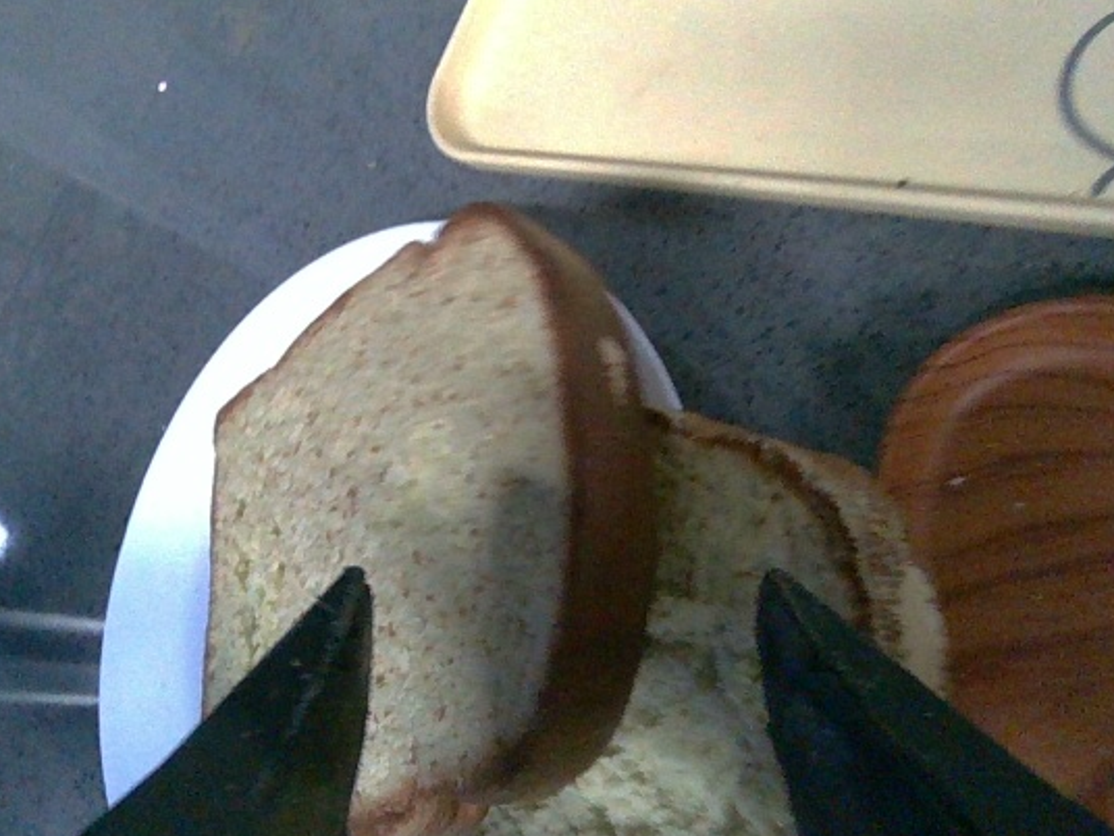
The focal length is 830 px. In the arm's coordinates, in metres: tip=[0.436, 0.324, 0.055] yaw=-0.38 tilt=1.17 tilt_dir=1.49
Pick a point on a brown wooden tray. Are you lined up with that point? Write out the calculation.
Brown wooden tray: at (1021, 439)
Spot straight below the gripper: (683, 661)
Gap right in the picture: about 0.053 m
Gap up in the picture: about 0.042 m
Picture right, in the arm's axes = (cos(yaw), sin(yaw)) = (cos(-0.38), sin(-0.38)) = (0.929, -0.371)
Picture up, in the arm's axes = (-sin(yaw), cos(yaw)) = (0.371, 0.929)
Move = gap right * picture right + gap up * picture up = 0.053 * (0.929, -0.371) + 0.042 * (0.371, 0.929) = (0.065, 0.019) m
New position = tip + move = (0.436, 0.324) + (0.065, 0.019) = (0.501, 0.343) m
Distance to move = sqrt(0.065^2 + 0.019^2) = 0.068 m
Lined up (within 0.02 m)? 0.068 >= 0.02, so no
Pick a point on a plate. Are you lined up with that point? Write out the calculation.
Plate: at (152, 645)
Spot straight below the gripper: (683, 661)
Gap right in the picture: about -0.196 m
Gap up in the picture: about 0.039 m
Picture right, in the arm's axes = (cos(yaw), sin(yaw)) = (cos(-0.38), sin(-0.38)) = (0.929, -0.371)
Picture up, in the arm's axes = (-sin(yaw), cos(yaw)) = (0.371, 0.929)
Move = gap right * picture right + gap up * picture up = -0.196 * (0.929, -0.371) + 0.039 * (0.371, 0.929) = (-0.168, 0.109) m
New position = tip + move = (0.436, 0.324) + (-0.168, 0.109) = (0.268, 0.433) m
Distance to move = sqrt((-0.168)^2 + 0.109^2) = 0.200 m
Lined up (within 0.02 m)? 0.200 >= 0.02, so no
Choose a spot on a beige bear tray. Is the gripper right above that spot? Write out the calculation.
Beige bear tray: at (905, 55)
Spot straight below the gripper: (683, 661)
Gap right in the picture: about 0.059 m
Gap up in the picture: about 0.136 m
Picture right, in the arm's axes = (cos(yaw), sin(yaw)) = (cos(-0.38), sin(-0.38)) = (0.929, -0.371)
Picture up, in the arm's axes = (-sin(yaw), cos(yaw)) = (0.371, 0.929)
Move = gap right * picture right + gap up * picture up = 0.059 * (0.929, -0.371) + 0.136 * (0.371, 0.929) = (0.105, 0.104) m
New position = tip + move = (0.436, 0.324) + (0.105, 0.104) = (0.541, 0.428) m
Distance to move = sqrt(0.105^2 + 0.104^2) = 0.148 m
Lined up (within 0.02 m)? 0.148 >= 0.02, so no
